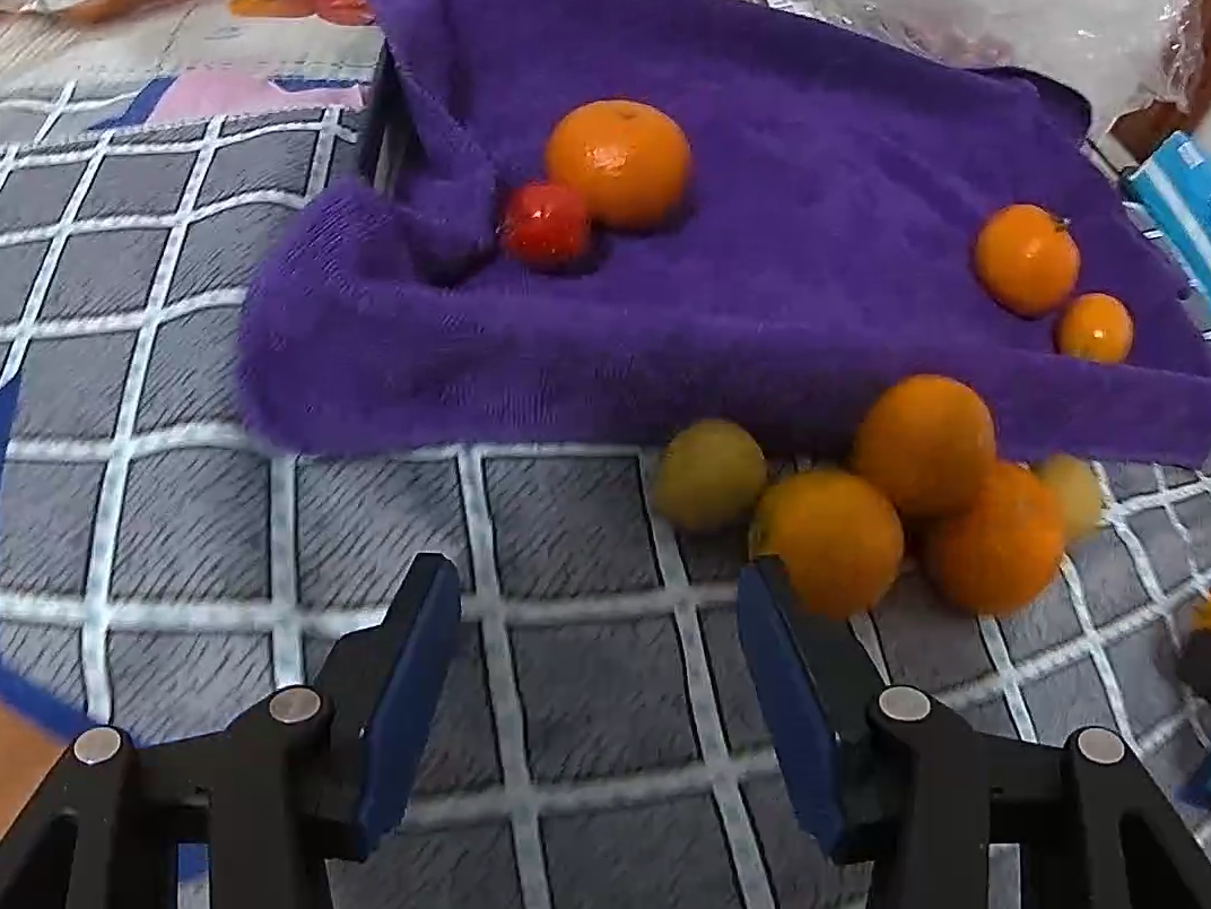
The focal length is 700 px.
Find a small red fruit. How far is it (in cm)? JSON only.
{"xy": [545, 228], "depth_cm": 17.1}
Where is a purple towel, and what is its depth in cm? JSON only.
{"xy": [815, 275], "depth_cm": 21.1}
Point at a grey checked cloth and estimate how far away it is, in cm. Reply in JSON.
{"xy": [601, 892], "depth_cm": 9.9}
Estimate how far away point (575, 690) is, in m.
0.12
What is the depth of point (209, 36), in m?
0.23
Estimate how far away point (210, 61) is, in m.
0.22
